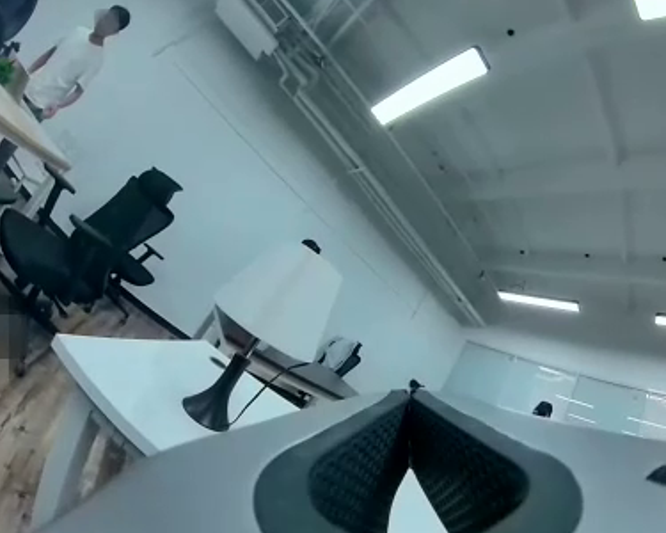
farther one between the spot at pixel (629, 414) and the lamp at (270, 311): the spot at pixel (629, 414)
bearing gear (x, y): no bearing gear in this image
